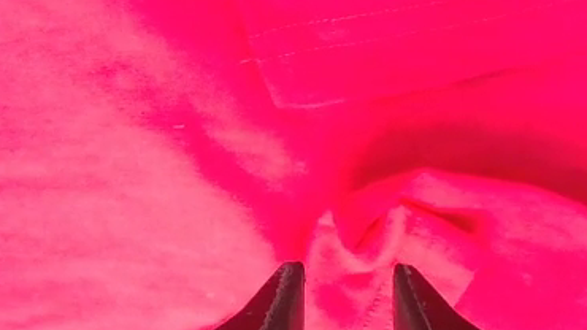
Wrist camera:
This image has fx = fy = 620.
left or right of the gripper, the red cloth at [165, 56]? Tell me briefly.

The red cloth? left.

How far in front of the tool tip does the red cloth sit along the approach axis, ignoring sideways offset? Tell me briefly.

Close to 63 mm.

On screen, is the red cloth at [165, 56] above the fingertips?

Yes.

